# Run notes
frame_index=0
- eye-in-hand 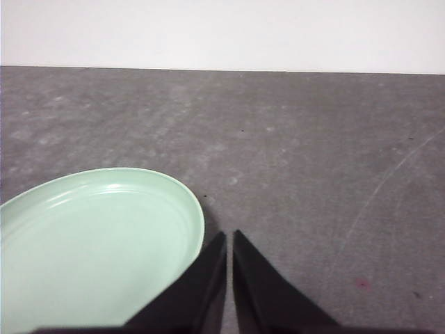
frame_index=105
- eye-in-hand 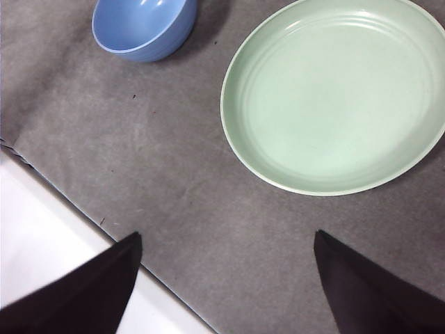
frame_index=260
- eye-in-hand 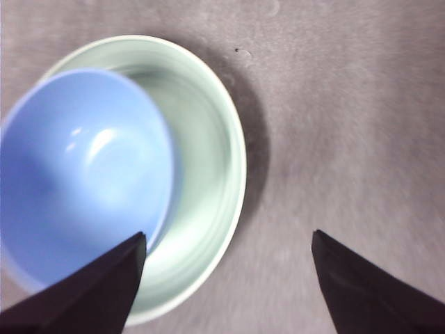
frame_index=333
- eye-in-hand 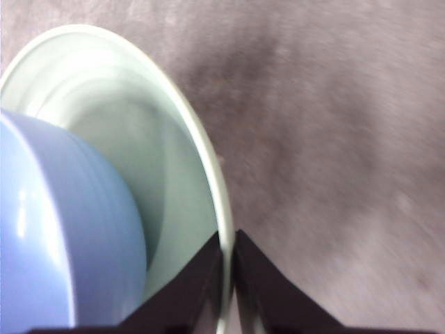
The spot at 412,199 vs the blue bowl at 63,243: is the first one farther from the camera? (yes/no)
yes
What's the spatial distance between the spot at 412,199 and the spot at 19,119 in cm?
18.5 cm
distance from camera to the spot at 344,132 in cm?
19.2 cm
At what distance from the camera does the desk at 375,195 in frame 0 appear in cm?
33.0 cm
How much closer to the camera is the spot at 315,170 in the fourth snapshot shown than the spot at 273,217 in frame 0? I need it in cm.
11.1 cm
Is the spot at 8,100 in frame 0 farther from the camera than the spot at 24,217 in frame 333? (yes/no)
yes
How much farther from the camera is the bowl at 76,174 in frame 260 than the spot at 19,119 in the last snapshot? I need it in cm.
14.0 cm
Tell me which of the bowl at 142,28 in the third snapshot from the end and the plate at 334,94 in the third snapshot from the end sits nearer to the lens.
the plate
